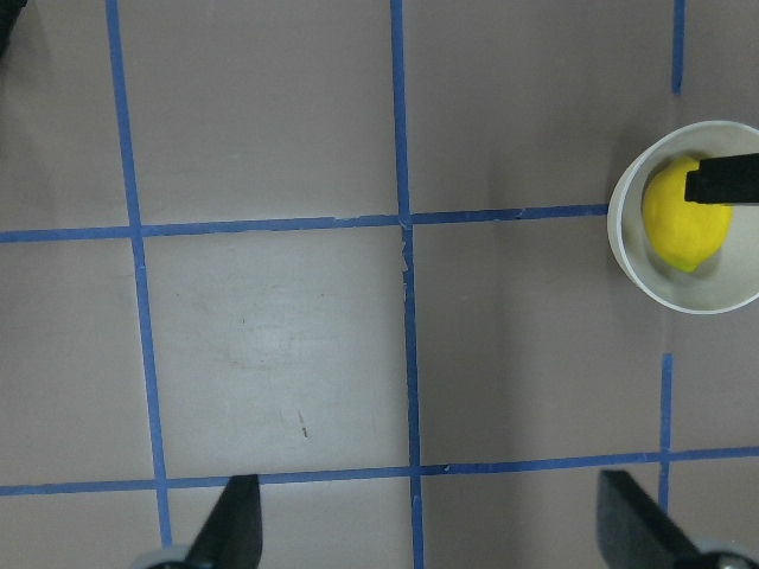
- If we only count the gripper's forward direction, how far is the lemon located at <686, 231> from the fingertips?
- 29.5 cm
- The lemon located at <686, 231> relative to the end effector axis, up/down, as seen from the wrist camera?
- 6.9 cm up
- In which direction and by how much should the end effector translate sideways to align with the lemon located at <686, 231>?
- 23.0 cm to the right
